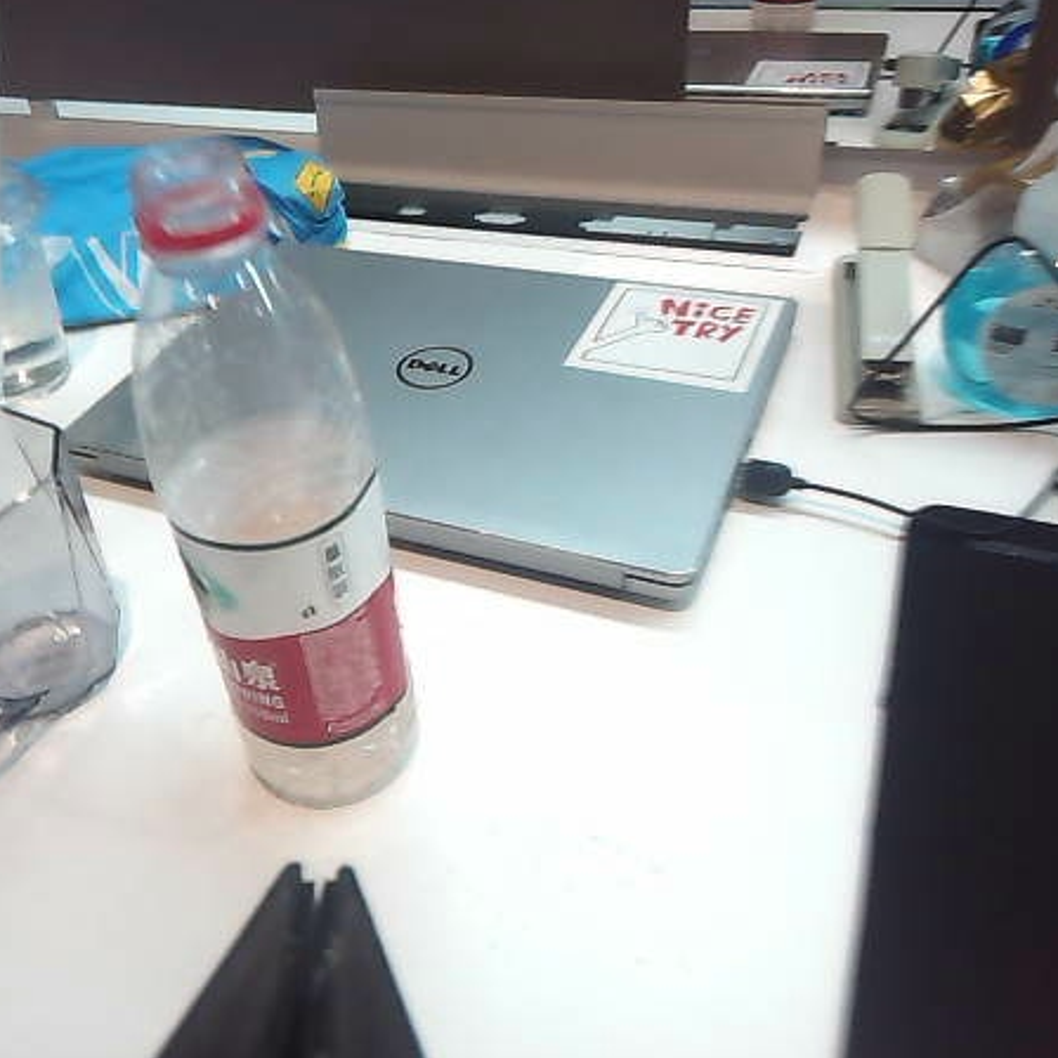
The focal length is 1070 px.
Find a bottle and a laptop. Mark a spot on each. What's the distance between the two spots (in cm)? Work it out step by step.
Bottle: pixel (249, 400), depth ≈ 27.8 cm
Laptop: pixel (563, 419), depth ≈ 50.4 cm
Offset in the image plane ≈ 11.2 cm
Depth offset = 50.4 − 27.8 = 22.6 cm
Straight-line distance = √(offset in the image plane² + depth offset²) = √(11.2² + 22.6²) = 25.2 cm
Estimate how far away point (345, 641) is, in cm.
32.7
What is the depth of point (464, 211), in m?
0.759
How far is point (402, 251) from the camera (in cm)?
71.0
